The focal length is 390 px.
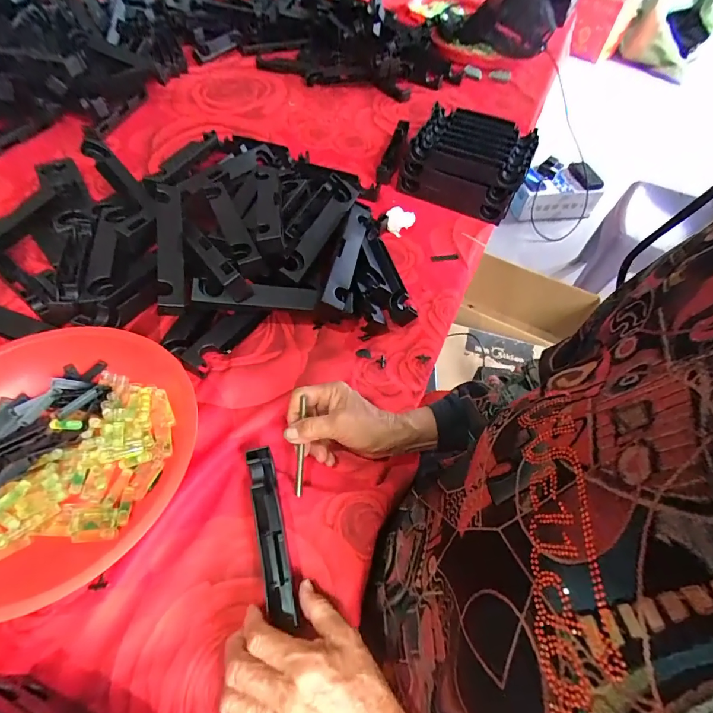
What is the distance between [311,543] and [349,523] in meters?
0.039

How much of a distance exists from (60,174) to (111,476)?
552 millimetres

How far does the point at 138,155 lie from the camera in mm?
761

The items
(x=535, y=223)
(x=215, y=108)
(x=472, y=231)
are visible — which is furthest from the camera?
(x=535, y=223)

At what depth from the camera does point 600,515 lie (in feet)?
0.591

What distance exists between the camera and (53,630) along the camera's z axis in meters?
0.313

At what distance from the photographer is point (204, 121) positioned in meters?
0.851

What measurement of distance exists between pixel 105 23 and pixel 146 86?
236 millimetres

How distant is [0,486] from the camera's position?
354mm

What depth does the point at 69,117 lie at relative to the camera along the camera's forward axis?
770 millimetres

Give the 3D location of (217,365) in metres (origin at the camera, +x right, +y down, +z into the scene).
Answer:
(-0.168, 0.011, 0.476)

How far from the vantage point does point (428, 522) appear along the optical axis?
0.346m

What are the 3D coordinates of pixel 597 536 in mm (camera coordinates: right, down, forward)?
(110, 82, 177)

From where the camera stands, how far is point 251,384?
457 millimetres

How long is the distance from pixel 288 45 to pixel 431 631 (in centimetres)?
127.4

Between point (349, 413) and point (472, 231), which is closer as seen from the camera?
point (349, 413)

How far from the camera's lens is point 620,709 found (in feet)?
0.476

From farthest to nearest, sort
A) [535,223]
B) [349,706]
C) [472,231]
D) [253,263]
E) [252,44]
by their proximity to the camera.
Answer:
[535,223]
[252,44]
[472,231]
[253,263]
[349,706]

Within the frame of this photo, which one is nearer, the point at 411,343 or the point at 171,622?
the point at 171,622

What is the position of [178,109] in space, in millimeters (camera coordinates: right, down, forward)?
(-380, -529, 845)

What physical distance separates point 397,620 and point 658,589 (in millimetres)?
242

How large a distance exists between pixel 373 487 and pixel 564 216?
1.528m

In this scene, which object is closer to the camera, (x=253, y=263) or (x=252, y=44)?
(x=253, y=263)
